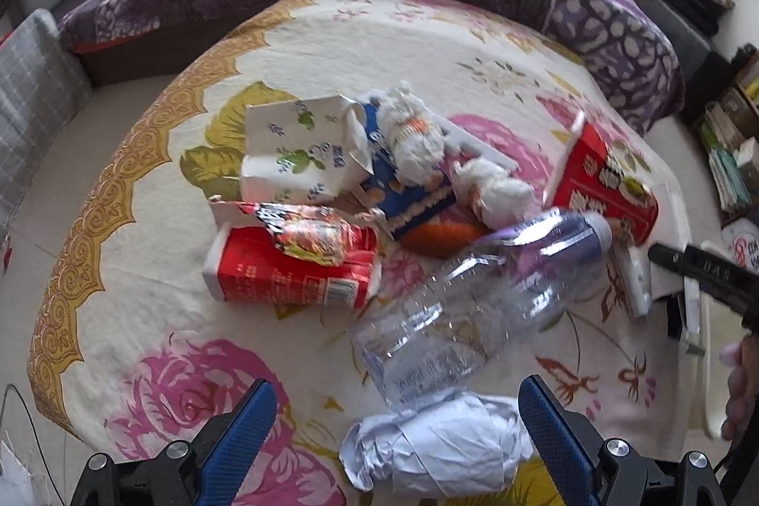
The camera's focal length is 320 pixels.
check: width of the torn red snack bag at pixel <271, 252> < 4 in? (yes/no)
yes
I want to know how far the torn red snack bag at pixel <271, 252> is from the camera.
about 6.1 in
